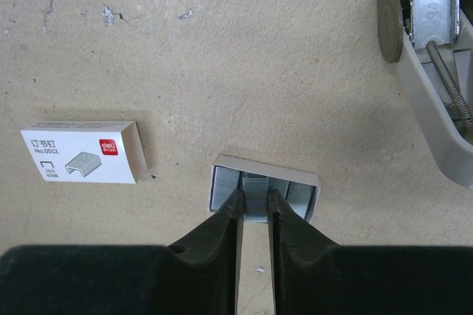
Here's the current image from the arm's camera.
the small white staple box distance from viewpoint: 15 cm.
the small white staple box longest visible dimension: 6 cm.
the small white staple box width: 3 cm.
